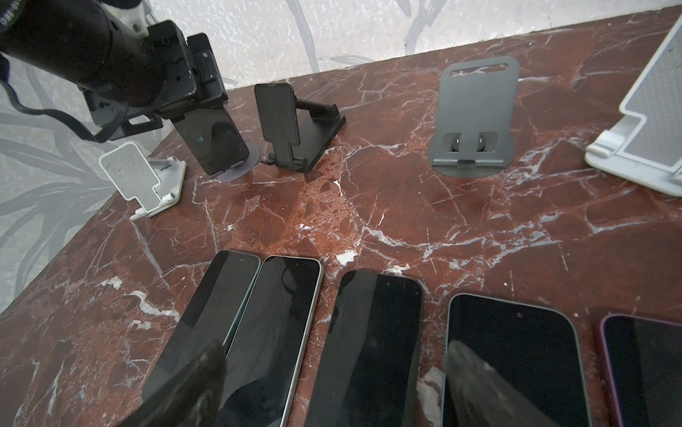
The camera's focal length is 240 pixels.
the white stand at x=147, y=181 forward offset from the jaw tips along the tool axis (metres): 0.295
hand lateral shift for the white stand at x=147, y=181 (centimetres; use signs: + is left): 28.0
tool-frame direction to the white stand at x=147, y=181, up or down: down
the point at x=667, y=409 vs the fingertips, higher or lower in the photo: lower
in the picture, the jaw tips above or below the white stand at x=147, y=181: below
